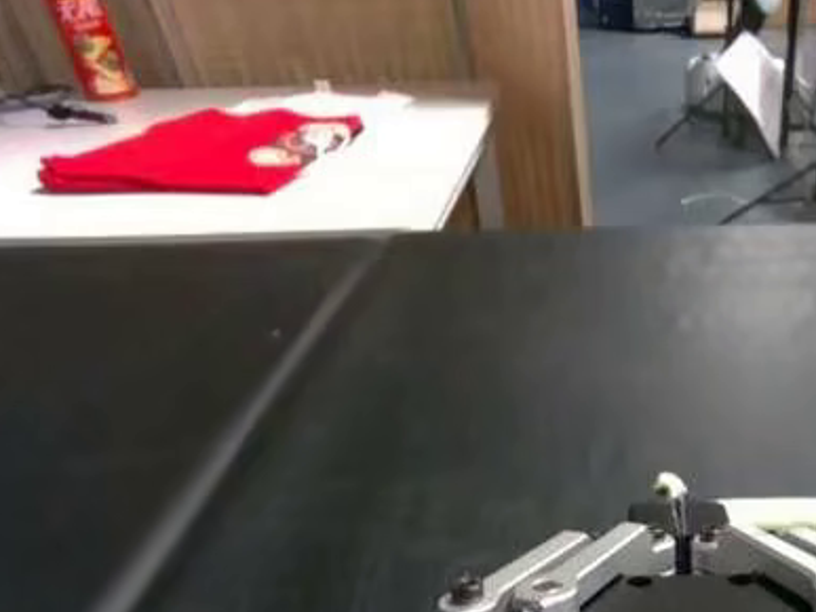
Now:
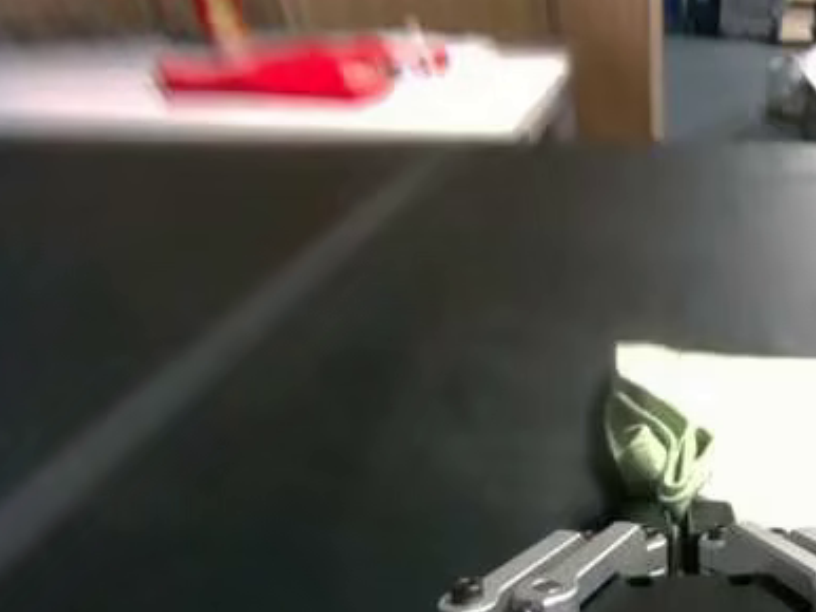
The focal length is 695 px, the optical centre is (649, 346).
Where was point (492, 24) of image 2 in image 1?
[402, 59]
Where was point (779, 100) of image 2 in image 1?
[698, 98]
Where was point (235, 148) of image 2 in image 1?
[143, 268]
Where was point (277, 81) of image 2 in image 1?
[180, 174]
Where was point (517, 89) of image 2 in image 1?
[439, 156]
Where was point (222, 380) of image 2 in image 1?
[164, 608]
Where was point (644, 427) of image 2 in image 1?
out of view
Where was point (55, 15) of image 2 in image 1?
out of view
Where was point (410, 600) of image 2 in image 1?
out of view
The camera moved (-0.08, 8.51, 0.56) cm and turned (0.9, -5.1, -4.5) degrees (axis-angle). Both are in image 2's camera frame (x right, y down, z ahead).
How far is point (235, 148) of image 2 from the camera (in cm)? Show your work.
Match in image 1: (143, 268)
Lens distortion: small
With the camera's turn undone = (143, 268) rotated by (-0.9, 5.1, 4.5) degrees = (240, 248)
Disparity in y = 248 - 148 = 100 px
Pixels from centre = 248 - 346 = -98 px
Depth = (focal length * move down - pixels from centre * move ahead) / disparity = (695 * 8.51 - (-98) * 0.56) / 100 = (5914.45 - (-54.88)) / 100 = 5969.33 / 100 = 59.7 cm
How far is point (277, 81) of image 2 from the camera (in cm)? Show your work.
Match in image 1: (180, 174)
Lens distortion: small
With the camera's turn undone = (180, 174) rotated by (-0.9, 5.1, 4.5) degrees = (280, 162)
Disparity in y = 162 - 81 = 81 px
Pixels from centre = 162 - 346 = -184 px
Depth = (focal length * move down - pixels from centre * move ahead) / disparity = (695 * 8.51 - (-184) * 0.56) / 81 = (5914.45 - (-103.04)) / 81 = 6017.49 / 81 = 74.3 cm
